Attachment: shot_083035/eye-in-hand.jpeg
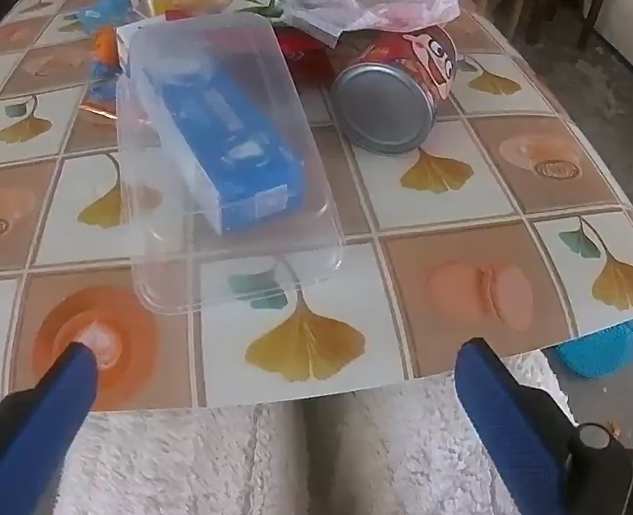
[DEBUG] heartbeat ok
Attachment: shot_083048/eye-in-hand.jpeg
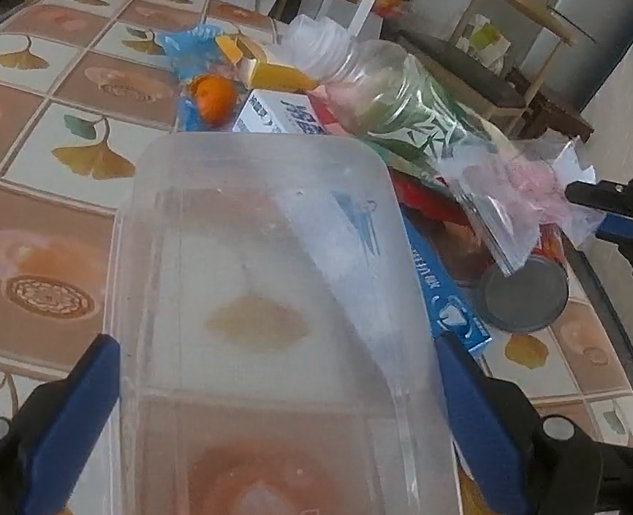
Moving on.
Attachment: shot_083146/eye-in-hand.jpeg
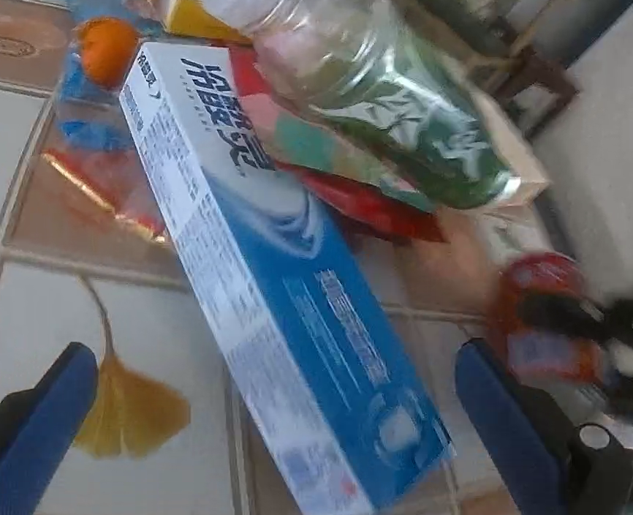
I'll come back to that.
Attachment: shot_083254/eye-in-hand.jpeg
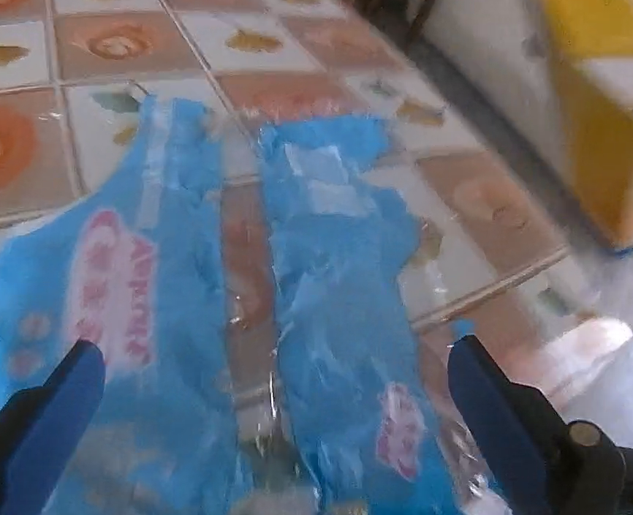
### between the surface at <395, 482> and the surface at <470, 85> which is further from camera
The surface at <470, 85>.

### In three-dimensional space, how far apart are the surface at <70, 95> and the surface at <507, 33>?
Roughly 1.741 m.

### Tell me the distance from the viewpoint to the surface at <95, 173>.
Roughly 0.184 m.

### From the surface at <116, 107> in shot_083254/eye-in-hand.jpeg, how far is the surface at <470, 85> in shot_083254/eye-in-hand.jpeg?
Roughly 1.761 m.

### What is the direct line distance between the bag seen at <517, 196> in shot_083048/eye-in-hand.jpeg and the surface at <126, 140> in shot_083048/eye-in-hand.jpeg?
Roughly 0.252 m.

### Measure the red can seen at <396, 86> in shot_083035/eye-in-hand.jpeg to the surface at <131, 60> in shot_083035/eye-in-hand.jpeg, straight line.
Roughly 0.177 m.

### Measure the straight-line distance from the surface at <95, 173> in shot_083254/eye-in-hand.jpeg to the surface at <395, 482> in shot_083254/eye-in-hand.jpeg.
Roughly 0.178 m.

